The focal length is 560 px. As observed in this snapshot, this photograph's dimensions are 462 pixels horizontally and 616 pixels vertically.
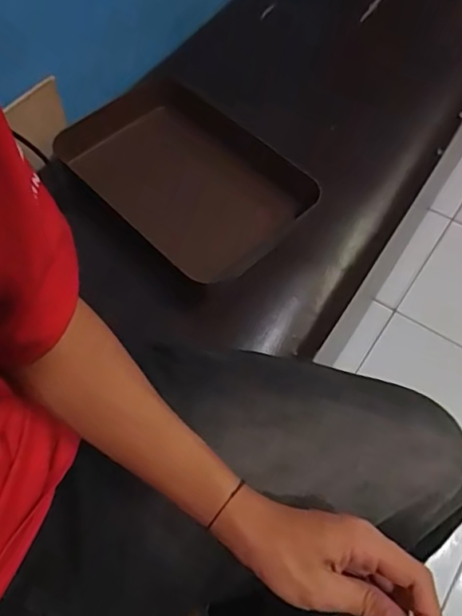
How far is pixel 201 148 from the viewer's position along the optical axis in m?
0.656

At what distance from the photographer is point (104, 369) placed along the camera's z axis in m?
0.382

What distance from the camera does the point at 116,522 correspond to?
399 mm

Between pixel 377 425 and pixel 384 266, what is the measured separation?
87.0 centimetres

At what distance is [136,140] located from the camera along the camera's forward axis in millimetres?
644

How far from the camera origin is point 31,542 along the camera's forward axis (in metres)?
0.365

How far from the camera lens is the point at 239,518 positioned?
0.370m

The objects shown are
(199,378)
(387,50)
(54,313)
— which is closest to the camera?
(54,313)

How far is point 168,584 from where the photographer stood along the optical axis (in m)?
0.399

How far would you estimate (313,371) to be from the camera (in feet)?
1.649

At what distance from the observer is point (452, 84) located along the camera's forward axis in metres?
1.339

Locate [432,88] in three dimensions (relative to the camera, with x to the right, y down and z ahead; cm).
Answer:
(48.3, -52.7, 137.3)

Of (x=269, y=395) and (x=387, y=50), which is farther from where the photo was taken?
(x=387, y=50)

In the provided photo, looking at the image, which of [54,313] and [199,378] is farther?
[199,378]

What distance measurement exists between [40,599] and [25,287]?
203 mm

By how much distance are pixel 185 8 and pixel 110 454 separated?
4.557ft

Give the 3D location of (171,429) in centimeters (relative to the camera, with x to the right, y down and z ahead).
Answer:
(-4.0, 8.2, 37.6)

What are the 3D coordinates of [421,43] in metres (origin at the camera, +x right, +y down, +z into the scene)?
(0.426, -0.594, 1.278)

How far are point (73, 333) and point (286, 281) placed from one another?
0.267 m

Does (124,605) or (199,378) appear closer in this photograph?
(124,605)

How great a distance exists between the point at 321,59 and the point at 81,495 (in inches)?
52.49

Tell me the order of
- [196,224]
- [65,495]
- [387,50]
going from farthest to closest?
[387,50]
[196,224]
[65,495]

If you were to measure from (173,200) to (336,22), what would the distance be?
92.2 centimetres
